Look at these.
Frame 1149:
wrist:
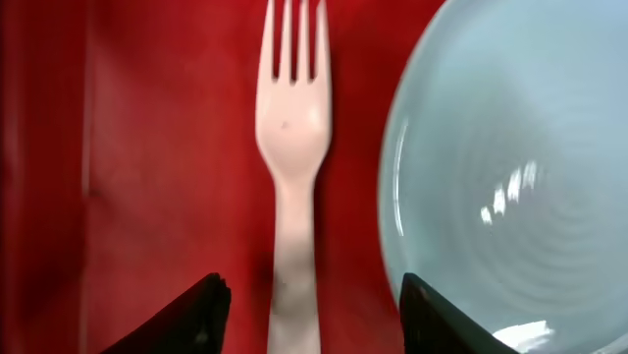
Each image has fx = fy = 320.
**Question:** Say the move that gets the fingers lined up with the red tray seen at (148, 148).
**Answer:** left 5.5 centimetres; up 3.4 centimetres

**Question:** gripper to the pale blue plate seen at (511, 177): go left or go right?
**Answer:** right

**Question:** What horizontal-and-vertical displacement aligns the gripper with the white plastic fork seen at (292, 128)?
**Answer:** left 0.6 centimetres; up 4.0 centimetres

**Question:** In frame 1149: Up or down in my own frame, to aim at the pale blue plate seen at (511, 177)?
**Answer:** up

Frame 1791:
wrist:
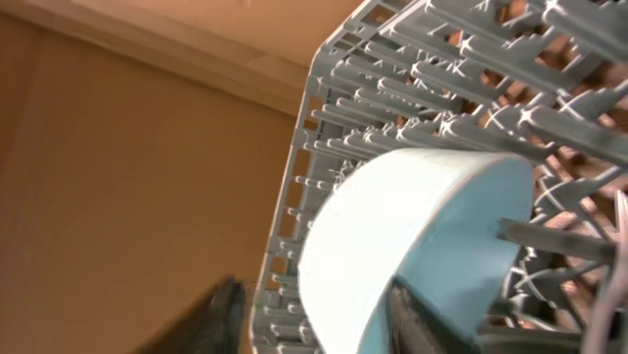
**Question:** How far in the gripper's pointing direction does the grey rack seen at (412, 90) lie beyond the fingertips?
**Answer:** 23.6 centimetres

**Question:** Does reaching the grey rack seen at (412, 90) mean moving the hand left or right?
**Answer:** right

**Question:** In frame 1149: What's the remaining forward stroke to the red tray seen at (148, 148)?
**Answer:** 2.9 centimetres

